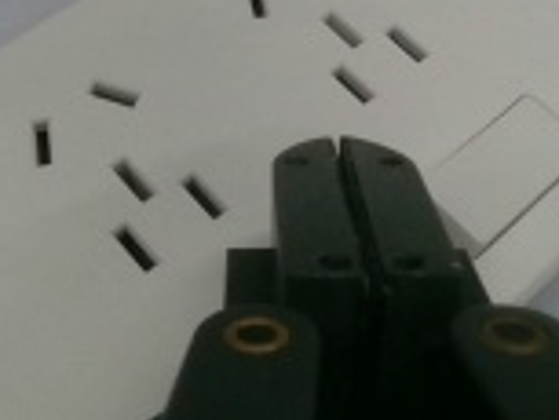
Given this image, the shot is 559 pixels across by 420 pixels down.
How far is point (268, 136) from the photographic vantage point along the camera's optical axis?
0.125 m

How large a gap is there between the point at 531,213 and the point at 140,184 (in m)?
0.060

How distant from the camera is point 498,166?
12.3 centimetres

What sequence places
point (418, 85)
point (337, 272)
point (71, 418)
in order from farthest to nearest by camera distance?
point (418, 85) > point (71, 418) > point (337, 272)

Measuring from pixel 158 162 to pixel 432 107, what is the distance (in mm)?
45

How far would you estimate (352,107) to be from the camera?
0.128 m

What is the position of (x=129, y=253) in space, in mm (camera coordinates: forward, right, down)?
(117, -22, 6)

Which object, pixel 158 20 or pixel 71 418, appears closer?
pixel 71 418

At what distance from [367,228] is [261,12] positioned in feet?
0.209

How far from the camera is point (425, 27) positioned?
0.443 ft

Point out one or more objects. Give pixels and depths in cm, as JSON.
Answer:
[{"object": "white plastic power strip", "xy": [85, 180], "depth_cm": 12.0}]

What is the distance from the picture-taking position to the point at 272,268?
0.294ft

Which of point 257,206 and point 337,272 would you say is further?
point 257,206

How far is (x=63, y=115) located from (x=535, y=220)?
7.5 centimetres

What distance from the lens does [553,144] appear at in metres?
0.126

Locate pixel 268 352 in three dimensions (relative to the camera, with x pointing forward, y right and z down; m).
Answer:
(0.070, -0.001, 0.012)

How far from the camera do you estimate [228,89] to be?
12.8cm

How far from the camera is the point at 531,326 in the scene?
0.246ft
